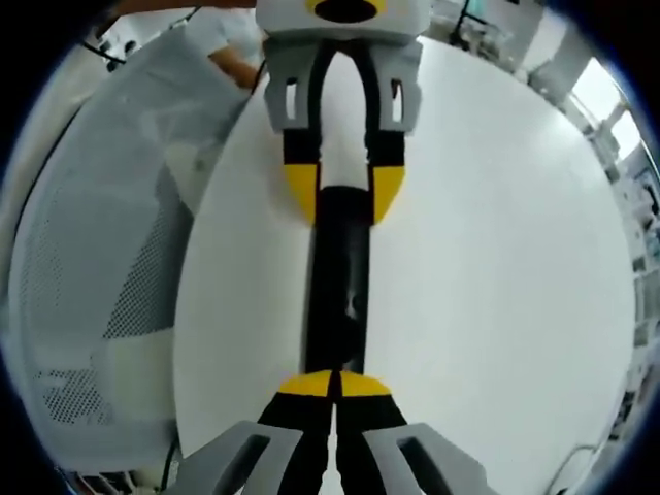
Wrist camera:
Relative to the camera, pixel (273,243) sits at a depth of 0.158 meters.
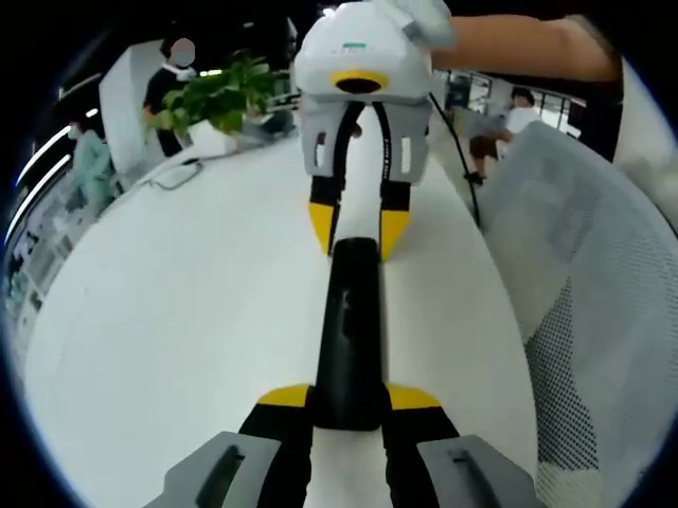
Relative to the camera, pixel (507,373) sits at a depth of 0.118 meters.
